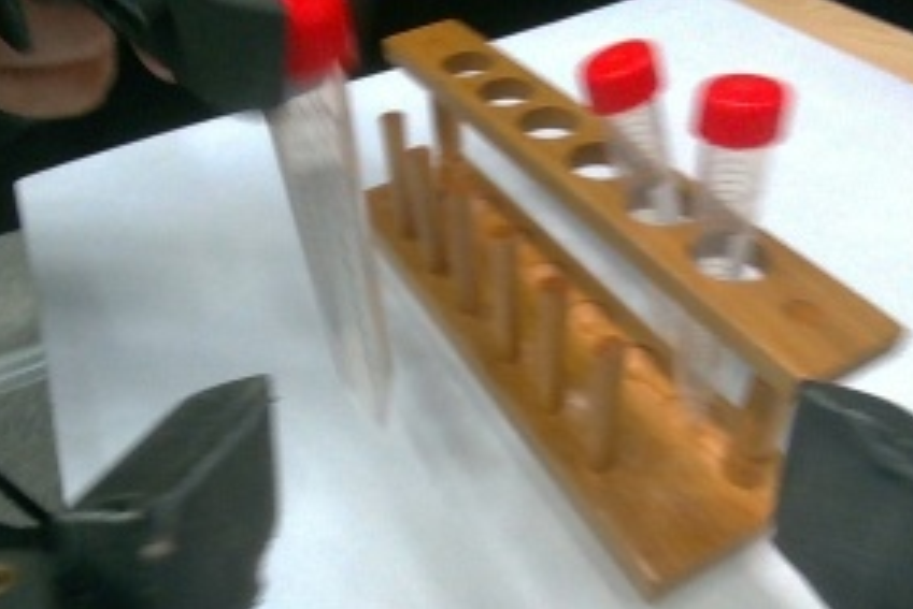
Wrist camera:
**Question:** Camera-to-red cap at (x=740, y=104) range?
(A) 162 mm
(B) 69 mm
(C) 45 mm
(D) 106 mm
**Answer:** A

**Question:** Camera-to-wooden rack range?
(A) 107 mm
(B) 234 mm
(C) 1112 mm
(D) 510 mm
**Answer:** B

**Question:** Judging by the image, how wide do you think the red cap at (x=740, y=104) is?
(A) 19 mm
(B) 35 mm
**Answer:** A

